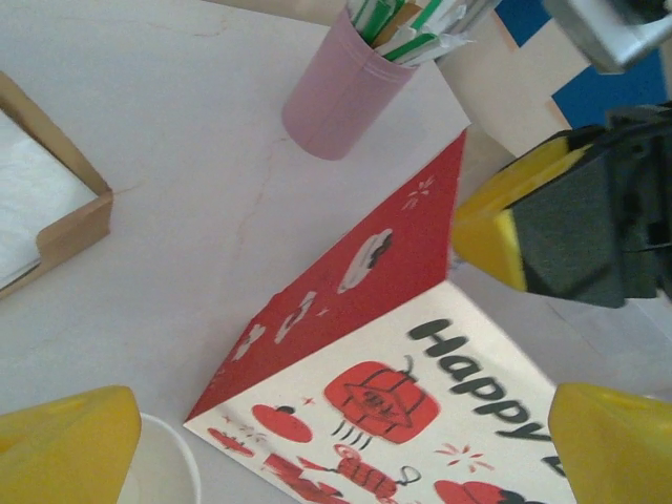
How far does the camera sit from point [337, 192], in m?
About 0.517 metres from the camera.
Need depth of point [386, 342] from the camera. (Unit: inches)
6.3 inches, roughly.
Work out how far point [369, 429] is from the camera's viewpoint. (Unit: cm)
I'd estimate 20.2 centimetres.
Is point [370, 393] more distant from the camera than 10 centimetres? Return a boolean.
true
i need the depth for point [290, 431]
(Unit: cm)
Somewhere near 23.9 centimetres.
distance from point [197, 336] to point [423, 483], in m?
My estimate is 0.219 metres.
